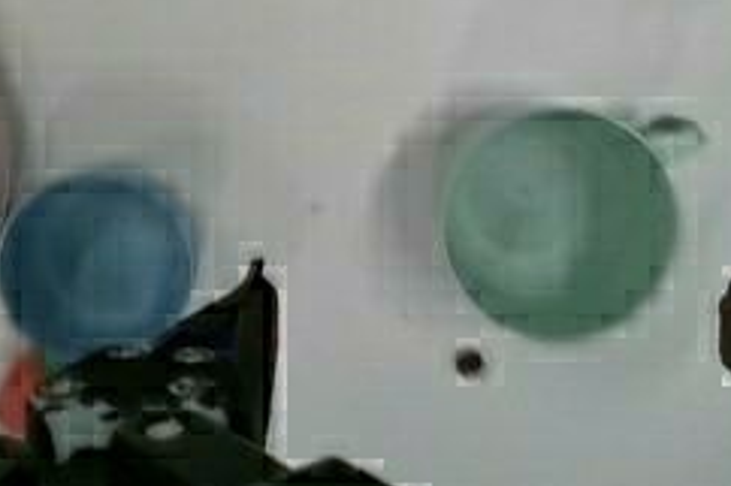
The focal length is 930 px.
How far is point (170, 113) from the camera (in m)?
0.504
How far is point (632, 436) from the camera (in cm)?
49.8
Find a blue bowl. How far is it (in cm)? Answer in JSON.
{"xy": [98, 258], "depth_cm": 49.6}
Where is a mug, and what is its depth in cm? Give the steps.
Position in the image: (560, 200)
Opposite edges: (556, 340), (576, 111)
Apparent size = √((576 - 556)² + (340 - 111)²) = 230 px
True size ≈ 11.9 cm
Depth = focal length · true size / apparent size = 930 · 11.9 / 230 = 48.1 cm
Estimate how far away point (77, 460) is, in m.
0.104
